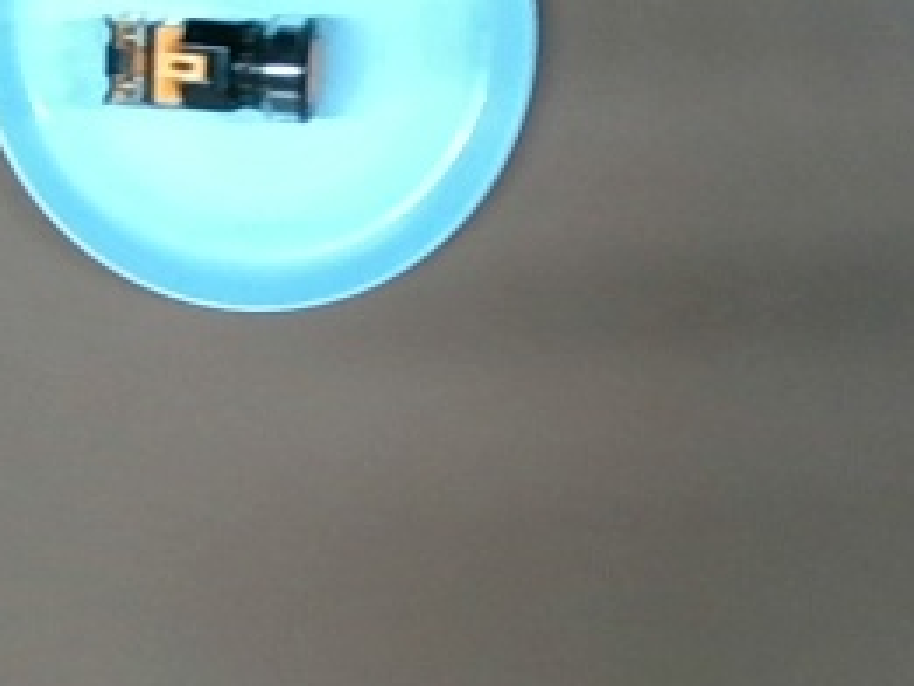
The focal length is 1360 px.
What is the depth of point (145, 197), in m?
0.48
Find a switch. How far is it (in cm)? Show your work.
Position in the image: (218, 71)
Edges: (105, 55), (308, 72)
Span in pixels = √((308 - 105)² + (72 - 55)²) = 204 px
True span ≈ 6.5 cm
Distance = focal length × true span / span in pixels = 1360 × 6.5 / 204 = 43.3 cm
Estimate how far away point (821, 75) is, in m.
0.48
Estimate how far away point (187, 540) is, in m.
0.52
